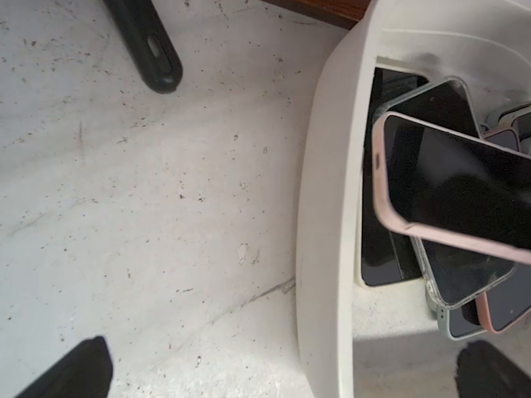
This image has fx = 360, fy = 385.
Ignoring sideways offset, the pink-cased phone at [396, 224] is ahead of the fingertips along the tool axis by 4.3 inches.
Compared with the fingertips, the pink-cased phone at [396, 224] sits off to the side by 2.4 inches to the right.
